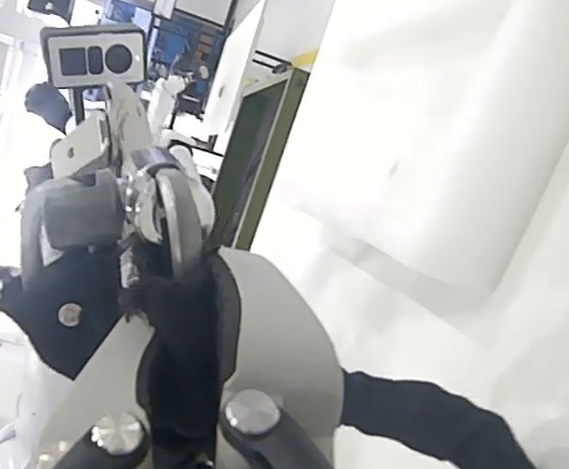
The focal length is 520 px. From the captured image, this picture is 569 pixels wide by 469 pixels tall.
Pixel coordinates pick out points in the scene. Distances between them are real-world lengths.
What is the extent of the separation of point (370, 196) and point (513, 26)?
16.1 cm

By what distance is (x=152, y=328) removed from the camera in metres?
0.112

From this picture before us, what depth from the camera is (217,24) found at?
5416 millimetres

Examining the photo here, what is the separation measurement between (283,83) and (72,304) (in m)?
0.764

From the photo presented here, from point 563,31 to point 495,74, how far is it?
33 mm

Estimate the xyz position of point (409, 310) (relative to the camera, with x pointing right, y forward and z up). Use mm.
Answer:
(79, 346, -50)

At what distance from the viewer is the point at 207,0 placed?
17.935 feet

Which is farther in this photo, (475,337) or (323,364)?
(475,337)

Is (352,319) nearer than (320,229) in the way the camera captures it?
Yes

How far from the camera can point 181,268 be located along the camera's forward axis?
4.41 inches

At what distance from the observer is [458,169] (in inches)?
10.66

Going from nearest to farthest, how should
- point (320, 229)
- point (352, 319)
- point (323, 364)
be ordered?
point (323, 364) → point (352, 319) → point (320, 229)

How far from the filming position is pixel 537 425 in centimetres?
23.7

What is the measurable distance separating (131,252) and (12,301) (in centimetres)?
3.2

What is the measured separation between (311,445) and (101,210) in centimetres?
6.6

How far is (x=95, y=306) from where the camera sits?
123 mm

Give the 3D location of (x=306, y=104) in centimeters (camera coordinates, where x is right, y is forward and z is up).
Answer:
(2.4, 64.6, 15.1)

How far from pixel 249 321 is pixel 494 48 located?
0.738ft

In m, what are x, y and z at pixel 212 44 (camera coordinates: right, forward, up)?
(-0.707, 5.200, 1.837)

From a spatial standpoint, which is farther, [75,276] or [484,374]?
[484,374]

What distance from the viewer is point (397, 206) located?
37.0 cm

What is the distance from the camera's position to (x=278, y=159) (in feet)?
2.605

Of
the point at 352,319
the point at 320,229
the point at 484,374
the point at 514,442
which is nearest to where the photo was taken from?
the point at 514,442
